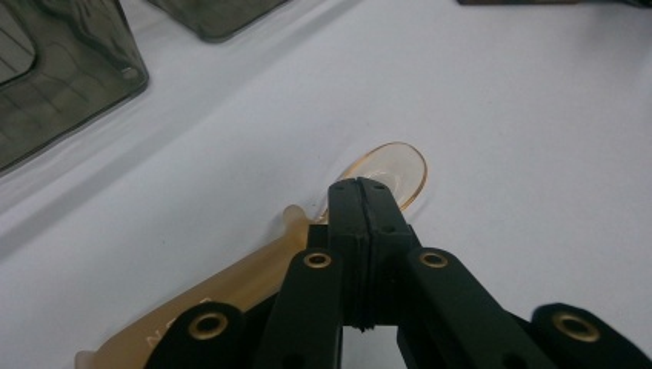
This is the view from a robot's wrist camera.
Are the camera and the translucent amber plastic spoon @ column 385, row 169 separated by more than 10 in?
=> No.
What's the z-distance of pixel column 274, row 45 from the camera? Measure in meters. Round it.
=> 0.18 m.
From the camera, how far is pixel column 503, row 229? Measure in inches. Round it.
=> 6 in.
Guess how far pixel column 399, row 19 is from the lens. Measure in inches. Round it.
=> 8 in.
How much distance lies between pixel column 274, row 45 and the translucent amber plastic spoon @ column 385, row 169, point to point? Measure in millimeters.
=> 95 mm.
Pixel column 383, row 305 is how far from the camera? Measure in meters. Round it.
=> 0.07 m.
